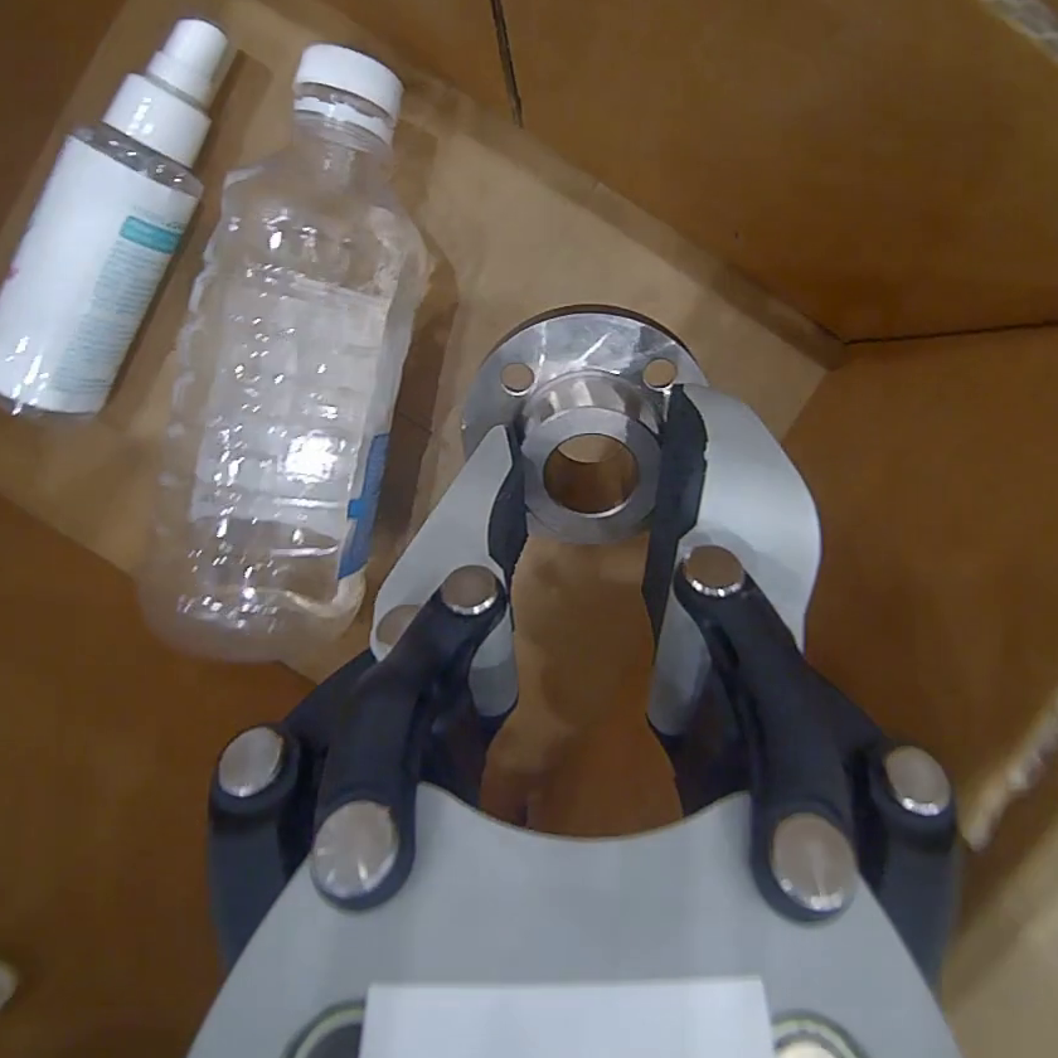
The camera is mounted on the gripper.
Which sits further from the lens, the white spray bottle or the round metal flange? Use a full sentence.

Given the round metal flange and the white spray bottle, the farther one from the lens is the white spray bottle.

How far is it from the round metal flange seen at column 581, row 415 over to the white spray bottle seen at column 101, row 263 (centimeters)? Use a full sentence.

Going straight from the round metal flange to the white spray bottle covers 16.9 centimetres.

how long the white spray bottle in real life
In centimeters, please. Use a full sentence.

Lengthwise, the white spray bottle comes in at around 13.5 centimetres.

